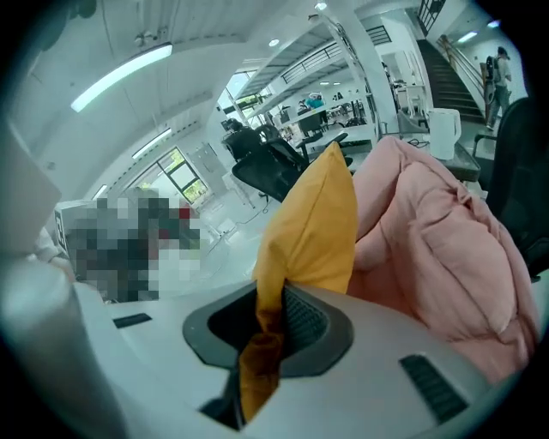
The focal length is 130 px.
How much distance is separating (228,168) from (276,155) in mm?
4453

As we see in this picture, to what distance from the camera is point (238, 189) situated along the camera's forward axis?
2.320 metres

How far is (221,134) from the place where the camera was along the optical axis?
174.12 inches

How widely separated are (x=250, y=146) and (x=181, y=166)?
16.404 feet

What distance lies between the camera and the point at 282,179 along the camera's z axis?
960 mm

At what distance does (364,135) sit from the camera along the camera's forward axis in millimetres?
1113

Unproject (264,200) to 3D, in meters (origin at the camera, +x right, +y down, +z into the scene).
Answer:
(-0.207, -0.392, 2.816)

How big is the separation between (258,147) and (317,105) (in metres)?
4.616

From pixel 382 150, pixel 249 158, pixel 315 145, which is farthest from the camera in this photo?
pixel 315 145

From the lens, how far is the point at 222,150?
14.934 feet

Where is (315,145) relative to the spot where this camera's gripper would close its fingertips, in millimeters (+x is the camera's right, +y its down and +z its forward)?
(565, -1038, 1465)

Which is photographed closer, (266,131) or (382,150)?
(382,150)

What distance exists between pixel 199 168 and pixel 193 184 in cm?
77.3

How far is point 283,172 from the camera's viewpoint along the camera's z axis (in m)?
0.989

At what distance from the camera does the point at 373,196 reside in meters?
0.322

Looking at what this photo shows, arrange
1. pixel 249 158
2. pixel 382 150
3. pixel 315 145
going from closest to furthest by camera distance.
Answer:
pixel 382 150 → pixel 249 158 → pixel 315 145

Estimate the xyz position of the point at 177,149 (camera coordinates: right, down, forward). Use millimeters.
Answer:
(-3706, -2621, 3916)

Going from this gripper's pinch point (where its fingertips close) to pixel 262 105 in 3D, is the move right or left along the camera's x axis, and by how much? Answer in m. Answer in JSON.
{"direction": "left", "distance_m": 0.160}

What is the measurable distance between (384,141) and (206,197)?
5459 millimetres

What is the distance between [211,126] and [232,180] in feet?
12.799

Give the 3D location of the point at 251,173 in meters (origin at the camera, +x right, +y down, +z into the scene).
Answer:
(-0.151, -0.301, 0.841)

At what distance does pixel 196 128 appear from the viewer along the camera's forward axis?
12.717 ft

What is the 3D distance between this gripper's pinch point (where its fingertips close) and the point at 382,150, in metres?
0.457

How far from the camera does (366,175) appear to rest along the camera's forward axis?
0.345 metres
